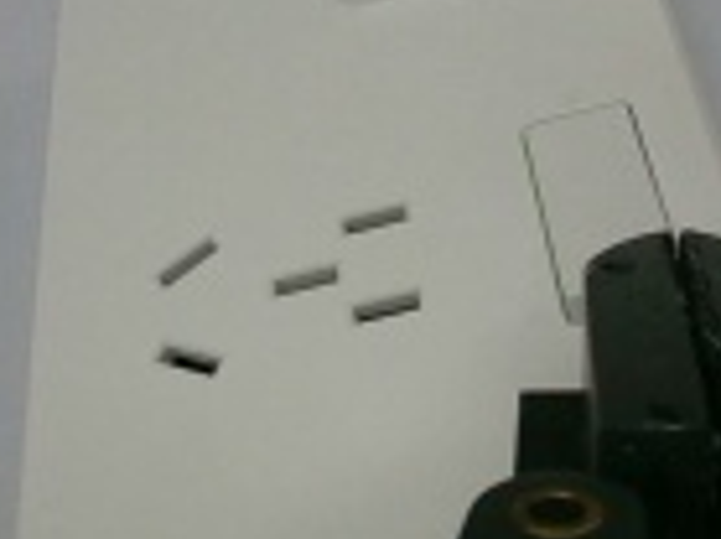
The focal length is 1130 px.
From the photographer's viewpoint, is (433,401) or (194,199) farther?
(194,199)

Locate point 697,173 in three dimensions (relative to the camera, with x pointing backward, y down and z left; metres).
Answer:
(-0.126, -0.011, -0.039)

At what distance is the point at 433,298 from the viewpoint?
127 millimetres

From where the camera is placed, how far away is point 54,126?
0.16m

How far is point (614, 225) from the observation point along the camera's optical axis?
0.411ft

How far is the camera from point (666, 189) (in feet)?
0.41

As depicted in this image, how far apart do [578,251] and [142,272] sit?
0.05 m

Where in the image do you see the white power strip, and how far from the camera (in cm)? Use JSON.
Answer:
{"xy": [261, 334], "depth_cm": 13.2}

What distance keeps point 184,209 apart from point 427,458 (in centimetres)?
4.9

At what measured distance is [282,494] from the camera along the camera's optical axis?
120 mm

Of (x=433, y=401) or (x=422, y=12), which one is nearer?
(x=433, y=401)

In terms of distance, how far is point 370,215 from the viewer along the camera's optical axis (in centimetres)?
13.7

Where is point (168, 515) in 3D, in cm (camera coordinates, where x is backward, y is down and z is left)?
(-12.3, 2.6, 1.9)

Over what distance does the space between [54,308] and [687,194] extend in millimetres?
76

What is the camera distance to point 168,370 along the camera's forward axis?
0.438 ft

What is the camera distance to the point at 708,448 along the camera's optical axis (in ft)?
0.24

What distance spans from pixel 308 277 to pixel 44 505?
3.7cm
